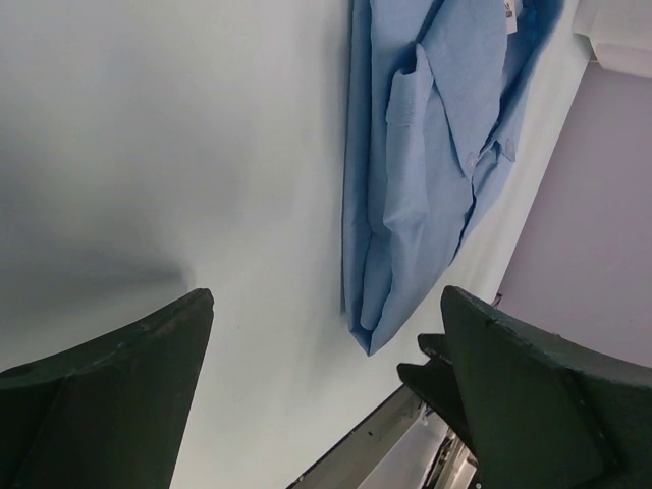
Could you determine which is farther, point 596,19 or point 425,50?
point 596,19

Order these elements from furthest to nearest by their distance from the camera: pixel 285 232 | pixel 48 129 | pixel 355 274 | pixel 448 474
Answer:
1. pixel 448 474
2. pixel 355 274
3. pixel 285 232
4. pixel 48 129

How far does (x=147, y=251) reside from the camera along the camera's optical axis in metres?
0.13

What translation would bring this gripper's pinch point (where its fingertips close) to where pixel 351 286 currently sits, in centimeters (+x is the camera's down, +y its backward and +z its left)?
(1.0, -10.2, -1.6)

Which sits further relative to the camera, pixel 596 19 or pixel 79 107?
pixel 596 19

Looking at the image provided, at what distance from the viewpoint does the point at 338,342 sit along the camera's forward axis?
0.28 metres

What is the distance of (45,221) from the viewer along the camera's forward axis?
10.3 cm

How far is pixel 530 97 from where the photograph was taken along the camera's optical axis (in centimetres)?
47.1

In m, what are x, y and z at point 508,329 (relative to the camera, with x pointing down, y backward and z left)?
(0.022, -0.097, -0.044)

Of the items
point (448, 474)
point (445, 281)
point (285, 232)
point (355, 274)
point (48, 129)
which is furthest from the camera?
point (448, 474)

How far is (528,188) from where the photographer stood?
683mm

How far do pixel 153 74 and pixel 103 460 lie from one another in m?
0.10

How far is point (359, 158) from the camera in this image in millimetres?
205

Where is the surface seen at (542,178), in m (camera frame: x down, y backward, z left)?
(-0.123, -0.776, -0.417)

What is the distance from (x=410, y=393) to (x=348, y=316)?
295mm

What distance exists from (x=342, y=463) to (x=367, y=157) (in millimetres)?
321

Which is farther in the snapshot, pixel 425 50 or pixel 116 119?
pixel 425 50

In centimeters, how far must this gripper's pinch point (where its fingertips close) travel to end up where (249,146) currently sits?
6.0

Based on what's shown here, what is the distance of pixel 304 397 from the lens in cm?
26.9

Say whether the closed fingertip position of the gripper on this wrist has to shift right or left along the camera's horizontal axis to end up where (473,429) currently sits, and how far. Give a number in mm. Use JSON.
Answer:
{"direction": "right", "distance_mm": 44}

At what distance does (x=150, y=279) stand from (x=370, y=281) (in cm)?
14.5

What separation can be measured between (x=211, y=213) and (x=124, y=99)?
0.05 metres

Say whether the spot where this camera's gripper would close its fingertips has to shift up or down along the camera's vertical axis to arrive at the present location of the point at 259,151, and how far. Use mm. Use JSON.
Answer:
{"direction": "up", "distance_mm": 53}

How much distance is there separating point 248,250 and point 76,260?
69mm

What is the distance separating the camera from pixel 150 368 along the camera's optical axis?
97 millimetres

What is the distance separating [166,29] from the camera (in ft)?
0.36

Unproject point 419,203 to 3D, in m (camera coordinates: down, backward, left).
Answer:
(-0.021, -0.220, -0.050)
